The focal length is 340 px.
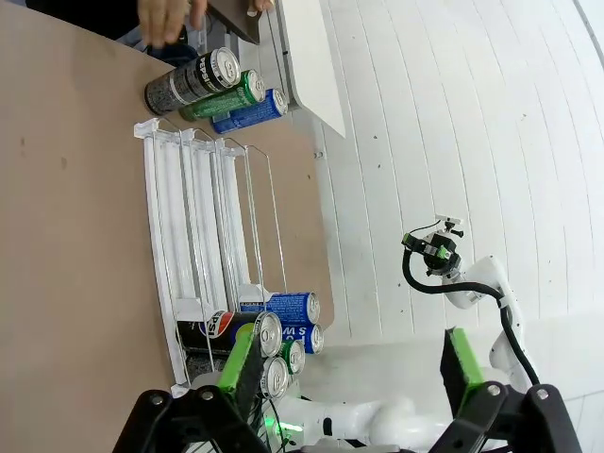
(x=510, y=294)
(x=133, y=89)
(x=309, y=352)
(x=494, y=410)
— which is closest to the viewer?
(x=494, y=410)

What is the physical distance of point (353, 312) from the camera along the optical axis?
2004mm

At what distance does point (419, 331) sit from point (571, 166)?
1329mm

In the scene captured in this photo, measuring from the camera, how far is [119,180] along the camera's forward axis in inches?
15.03

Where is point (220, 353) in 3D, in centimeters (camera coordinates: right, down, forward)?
(-10.2, 15.5, 40.7)

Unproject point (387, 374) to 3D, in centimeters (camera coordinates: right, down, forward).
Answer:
(52.3, 86.9, 191.6)

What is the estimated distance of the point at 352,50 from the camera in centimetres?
194.7

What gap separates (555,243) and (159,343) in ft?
6.50

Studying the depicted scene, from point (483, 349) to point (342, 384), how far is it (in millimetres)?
903

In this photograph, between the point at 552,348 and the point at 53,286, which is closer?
the point at 53,286

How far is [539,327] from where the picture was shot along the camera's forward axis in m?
1.58

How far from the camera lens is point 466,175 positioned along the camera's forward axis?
1.74m

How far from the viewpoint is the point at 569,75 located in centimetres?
147.1

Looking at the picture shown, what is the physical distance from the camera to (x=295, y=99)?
3.470ft

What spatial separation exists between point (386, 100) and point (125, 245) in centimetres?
184.8

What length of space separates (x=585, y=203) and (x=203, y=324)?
81.63 inches

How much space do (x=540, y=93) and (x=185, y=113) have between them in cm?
200.3

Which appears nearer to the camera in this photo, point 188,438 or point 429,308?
point 188,438

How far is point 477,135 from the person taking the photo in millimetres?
1708

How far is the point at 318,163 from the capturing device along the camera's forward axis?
6.767 ft

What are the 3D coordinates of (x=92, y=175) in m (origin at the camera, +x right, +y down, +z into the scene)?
(-0.243, -0.065, 0.344)

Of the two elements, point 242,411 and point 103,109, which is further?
point 103,109

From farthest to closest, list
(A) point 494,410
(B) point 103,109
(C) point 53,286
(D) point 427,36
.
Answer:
(D) point 427,36
(B) point 103,109
(C) point 53,286
(A) point 494,410
